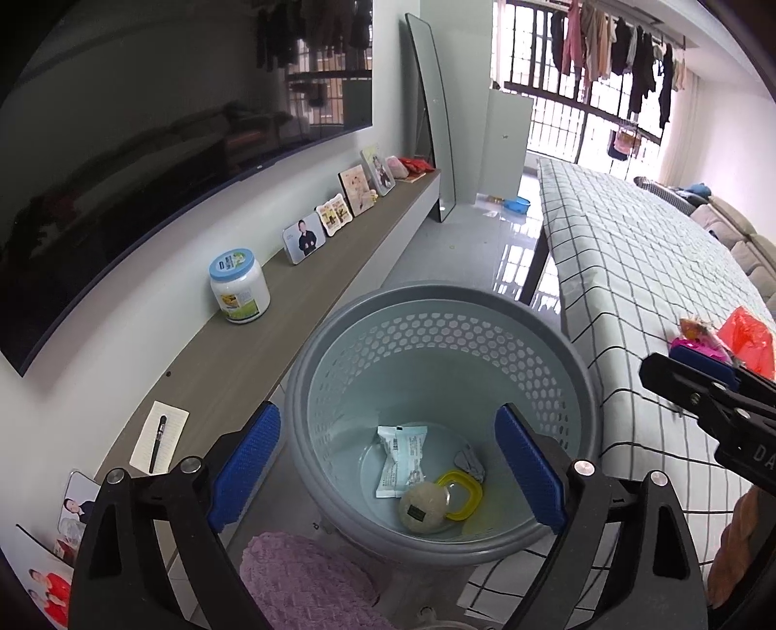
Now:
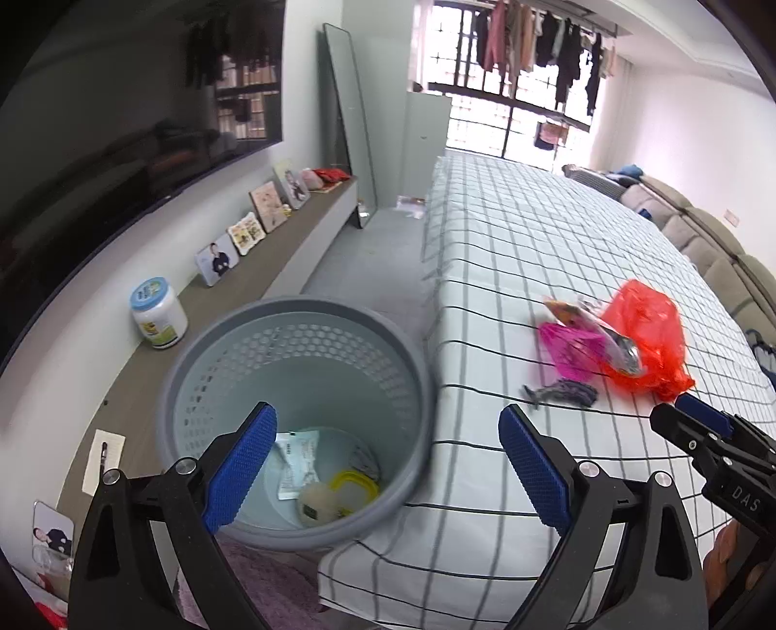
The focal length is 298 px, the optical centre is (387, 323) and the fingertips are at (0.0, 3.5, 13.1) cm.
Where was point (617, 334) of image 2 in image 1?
[732, 354]
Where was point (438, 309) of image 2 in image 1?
[593, 314]
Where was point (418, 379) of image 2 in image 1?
[582, 381]
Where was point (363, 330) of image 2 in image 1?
[516, 326]
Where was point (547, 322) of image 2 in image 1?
[677, 337]
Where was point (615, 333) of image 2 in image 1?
[731, 353]
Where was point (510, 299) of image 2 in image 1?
[645, 312]
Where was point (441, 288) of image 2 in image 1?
[592, 293]
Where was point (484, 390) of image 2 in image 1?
[646, 397]
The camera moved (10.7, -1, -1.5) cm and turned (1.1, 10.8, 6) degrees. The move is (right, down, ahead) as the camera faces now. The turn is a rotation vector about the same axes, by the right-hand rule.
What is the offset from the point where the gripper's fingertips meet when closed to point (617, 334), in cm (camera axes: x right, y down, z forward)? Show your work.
In image 1: (732, 354)
Lens distortion: too large to triangulate
Estimated depth ≈ 20.6 cm
Right of the camera ≈ 20.5 cm
Down from the camera ≈ 1.0 cm
From the fingertips = (right, down, depth) − fingertips = (20.5, 1.0, 20.6) − (0.0, 3.5, 13.1) = (20.5, -2.5, 7.5) cm
Would the fingertips close on that exact spot? no
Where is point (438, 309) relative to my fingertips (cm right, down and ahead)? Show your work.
In image 1: (593, 314)
Lens distortion: too large to triangulate
Estimated depth ≈ 30.2 cm
Right of the camera = (x − centre x) × depth ÷ focal length = (438 − 387) × 30.2 ÷ 298 = 5.2 cm
Down from the camera = (y − centre y) × depth ÷ focal length = (309 − 323) × 30.2 ÷ 298 = -1.4 cm
From the fingertips = (right, down, depth) − fingertips = (5.2, -1.4, 30.2) − (0.0, 3.5, 13.1) = (5.2, -4.9, 17.1) cm
Would the fingertips close on that exact spot? no
